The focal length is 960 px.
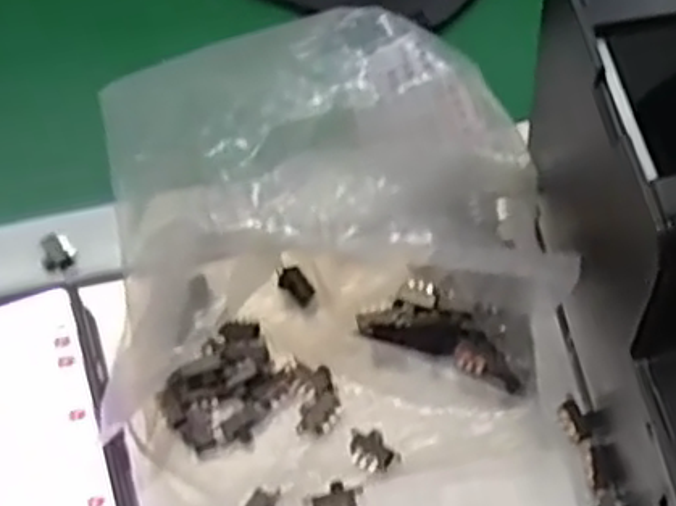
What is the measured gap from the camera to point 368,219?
0.33m

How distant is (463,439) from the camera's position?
0.38 metres

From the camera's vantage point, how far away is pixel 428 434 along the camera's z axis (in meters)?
0.39

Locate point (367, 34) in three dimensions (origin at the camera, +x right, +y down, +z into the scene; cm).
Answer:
(1.3, -9.0, 39.5)

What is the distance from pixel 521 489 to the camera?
14.52 inches

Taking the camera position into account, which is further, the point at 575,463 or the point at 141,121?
the point at 141,121

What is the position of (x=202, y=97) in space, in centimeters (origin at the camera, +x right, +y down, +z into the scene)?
(-5.7, -6.8, 43.2)

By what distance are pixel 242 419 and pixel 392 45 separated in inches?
6.47

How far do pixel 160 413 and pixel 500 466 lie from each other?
0.14 m

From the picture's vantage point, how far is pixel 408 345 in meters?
0.41

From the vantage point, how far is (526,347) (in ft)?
1.28

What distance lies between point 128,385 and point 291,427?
65 mm

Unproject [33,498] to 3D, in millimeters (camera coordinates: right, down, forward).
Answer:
(-111, 91, 384)

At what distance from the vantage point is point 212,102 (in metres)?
0.43

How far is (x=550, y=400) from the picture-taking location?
1.257 feet

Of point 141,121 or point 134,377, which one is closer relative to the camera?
point 134,377

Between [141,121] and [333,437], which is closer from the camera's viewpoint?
[333,437]

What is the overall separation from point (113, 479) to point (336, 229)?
0.13 m

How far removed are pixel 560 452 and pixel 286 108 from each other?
0.558ft

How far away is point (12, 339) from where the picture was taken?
0.42 meters
